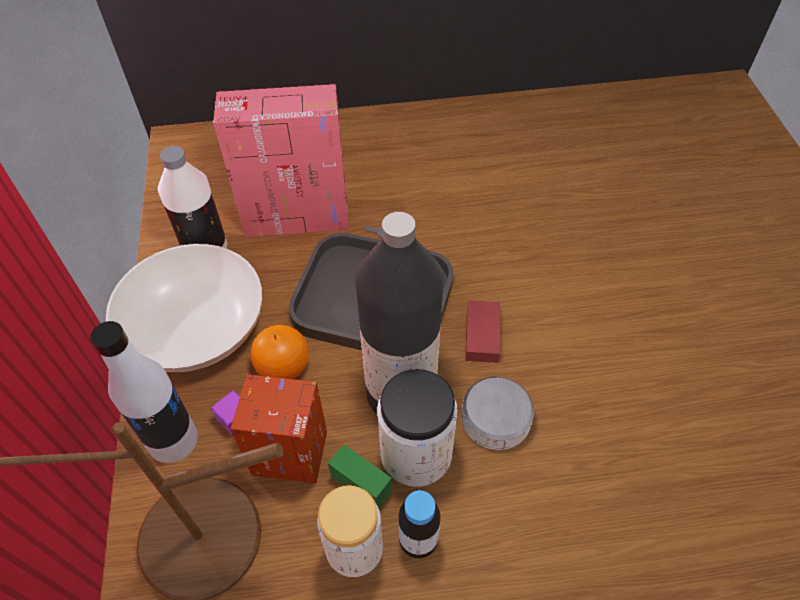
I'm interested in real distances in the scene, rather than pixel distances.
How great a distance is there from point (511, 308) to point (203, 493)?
0.46 metres

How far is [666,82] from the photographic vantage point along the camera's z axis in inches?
49.16

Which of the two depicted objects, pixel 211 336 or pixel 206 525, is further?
pixel 211 336

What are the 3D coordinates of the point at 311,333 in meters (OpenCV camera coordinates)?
(-0.117, 0.044, 0.919)

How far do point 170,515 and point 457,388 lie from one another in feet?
1.21

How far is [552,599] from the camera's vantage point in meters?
0.73

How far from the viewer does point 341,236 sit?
1.01 metres

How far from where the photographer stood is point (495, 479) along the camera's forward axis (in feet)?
2.66

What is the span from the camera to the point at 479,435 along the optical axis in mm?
814

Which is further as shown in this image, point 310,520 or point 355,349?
point 355,349

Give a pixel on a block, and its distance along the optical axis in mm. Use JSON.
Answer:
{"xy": [483, 331], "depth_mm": 907}

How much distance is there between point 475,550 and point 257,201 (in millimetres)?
546

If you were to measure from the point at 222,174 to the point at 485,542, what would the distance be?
696 millimetres

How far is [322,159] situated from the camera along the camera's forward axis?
93.0 cm

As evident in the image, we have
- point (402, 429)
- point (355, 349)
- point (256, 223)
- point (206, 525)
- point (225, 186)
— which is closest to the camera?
point (402, 429)

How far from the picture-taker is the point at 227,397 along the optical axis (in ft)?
2.76

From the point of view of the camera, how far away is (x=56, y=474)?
1302 millimetres

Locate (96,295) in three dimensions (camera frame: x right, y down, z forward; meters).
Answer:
(-0.909, -0.013, 2.089)
